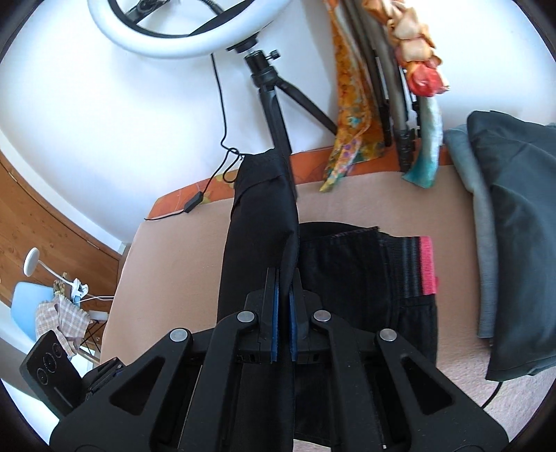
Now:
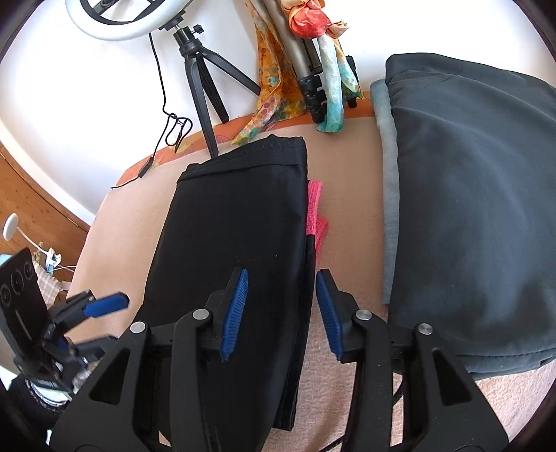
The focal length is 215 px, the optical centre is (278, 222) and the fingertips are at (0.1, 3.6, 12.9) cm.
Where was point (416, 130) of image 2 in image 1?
[512, 210]
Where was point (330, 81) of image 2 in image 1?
[432, 141]
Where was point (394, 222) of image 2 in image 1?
[491, 279]
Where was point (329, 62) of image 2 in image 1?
[434, 123]
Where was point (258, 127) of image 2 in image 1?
[342, 171]
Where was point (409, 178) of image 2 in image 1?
[507, 251]
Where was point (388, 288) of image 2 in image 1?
[487, 327]
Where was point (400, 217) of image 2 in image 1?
[498, 278]
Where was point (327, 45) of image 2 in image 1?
[434, 106]
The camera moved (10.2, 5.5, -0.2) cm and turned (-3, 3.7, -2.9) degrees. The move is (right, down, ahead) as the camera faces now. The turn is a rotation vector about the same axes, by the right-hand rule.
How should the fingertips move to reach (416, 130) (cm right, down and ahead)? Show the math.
Match in image 1: (512, 210)
Lens distortion: too large to triangulate
Depth by eye ≈ 11.4 cm
Right of the camera ≈ 9.4 cm
Down from the camera ≈ -6.2 cm
Offset = (right, down, depth) - fingertips = (9.4, -6.2, 11.4) - (0.1, 3.6, 12.9) = (9.3, -9.8, -1.5) cm
Between the fingers? no
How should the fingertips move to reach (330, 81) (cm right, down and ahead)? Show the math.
Match in image 1: (432, 141)
Lens distortion: too large to triangulate
Depth by eye ≈ 17.9 cm
Right of the camera ≈ 5.3 cm
Down from the camera ≈ -14.2 cm
Offset = (right, down, depth) - fingertips = (5.3, -14.2, 17.9) - (0.1, 3.6, 12.9) = (5.2, -17.8, 5.0) cm
Between the fingers? no
